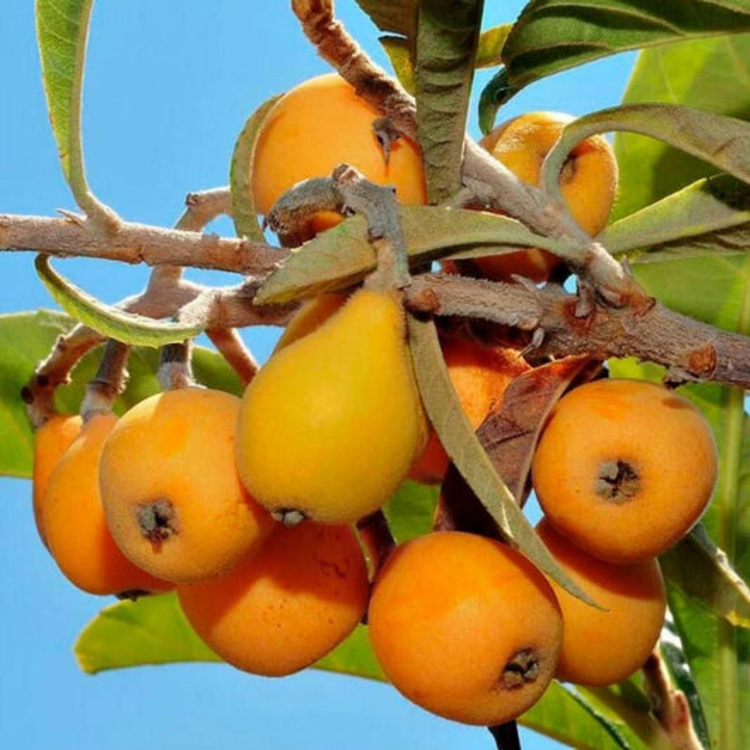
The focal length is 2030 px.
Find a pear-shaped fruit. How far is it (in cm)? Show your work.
Location: (334, 415)
Opposite edges: (283, 519), (393, 294)
Span in pixels = sqrt((393 - 283)**2 + (519 - 294)**2) = 250 px
True span ~ 4.7 cm
Depth = focal length * true span / span in pixels = 2030 * 4.7 / 250 = 38.2 cm
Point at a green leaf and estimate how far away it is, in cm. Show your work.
Location: (421, 242)
Opposite edges: (258, 293), (567, 245)
Span in pixels = sqrt((567 - 258)**2 + (293 - 245)**2) = 313 px
True span ~ 6.0 cm
Depth = focal length * true span / span in pixels = 2030 * 6.0 / 313 = 38.9 cm
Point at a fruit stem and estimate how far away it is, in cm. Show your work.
Location: (377, 227)
Opposite edges: (349, 166), (401, 287)
Span in pixels = sqrt((401 - 349)**2 + (287 - 166)**2) = 132 px
True span ~ 2.5 cm
Depth = focal length * true span / span in pixels = 2030 * 2.5 / 132 = 38.4 cm
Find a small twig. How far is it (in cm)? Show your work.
Location: (106, 382)
Opposite edges: (86, 421), (123, 344)
Span in pixels = sqrt((123 - 86)**2 + (421 - 344)**2) = 85 px
True span ~ 2.0 cm
Depth = focal length * true span / span in pixels = 2030 * 2.0 / 85 = 47.8 cm
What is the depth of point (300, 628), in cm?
43.2
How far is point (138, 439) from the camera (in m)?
0.414
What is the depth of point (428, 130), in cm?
42.1
